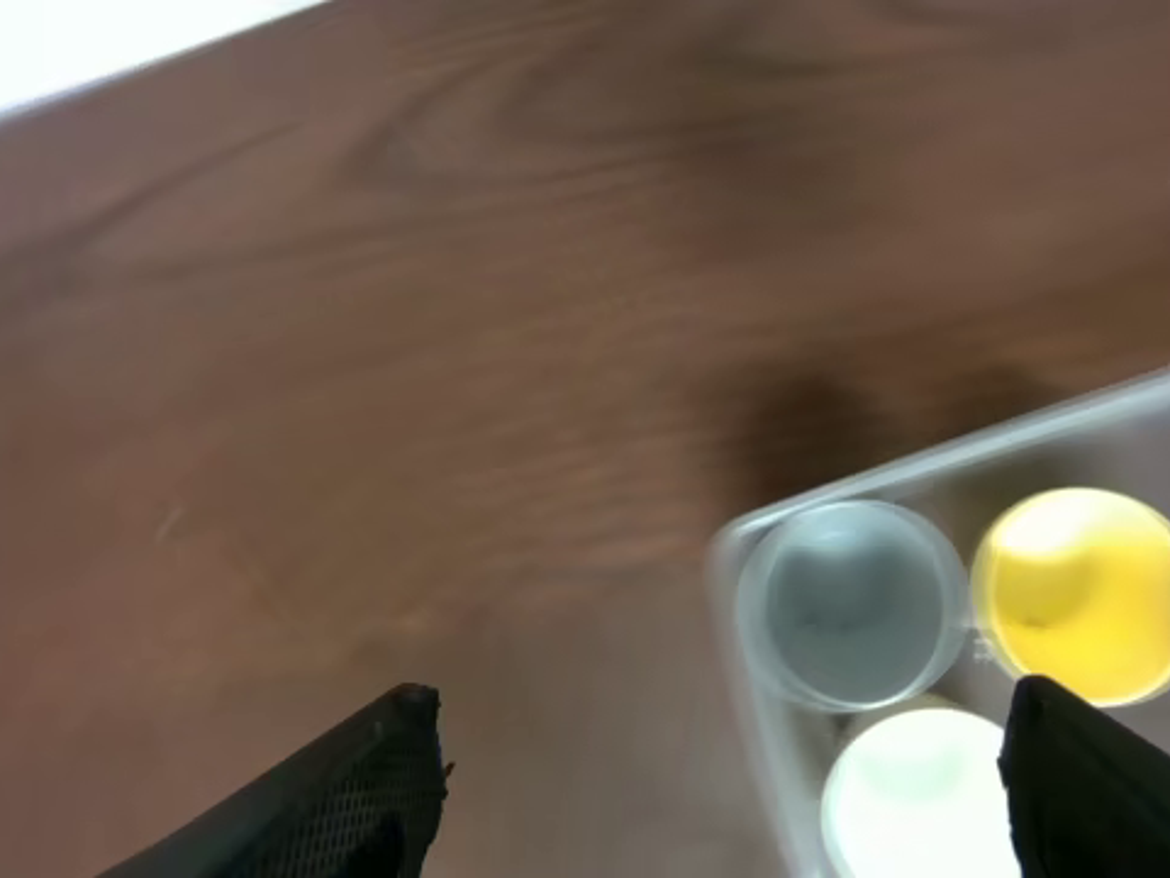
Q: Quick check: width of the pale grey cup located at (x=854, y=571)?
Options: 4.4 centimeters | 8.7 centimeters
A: 8.7 centimeters
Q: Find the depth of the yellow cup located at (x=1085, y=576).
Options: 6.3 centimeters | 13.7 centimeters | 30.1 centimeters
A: 30.1 centimeters
